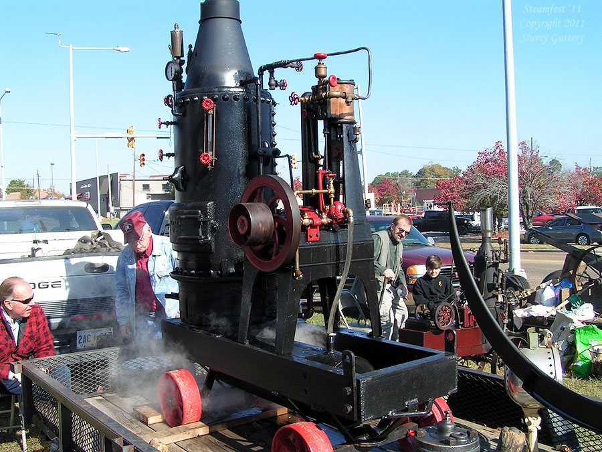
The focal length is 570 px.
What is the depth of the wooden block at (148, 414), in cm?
367.6
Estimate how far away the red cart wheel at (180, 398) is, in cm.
346.1
